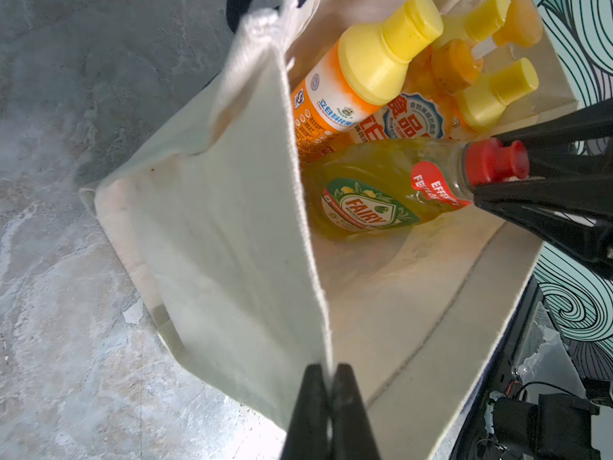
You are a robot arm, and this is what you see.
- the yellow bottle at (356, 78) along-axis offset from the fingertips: 6 in.
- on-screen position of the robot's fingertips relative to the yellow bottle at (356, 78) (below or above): Below.
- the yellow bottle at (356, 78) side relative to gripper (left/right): Right.
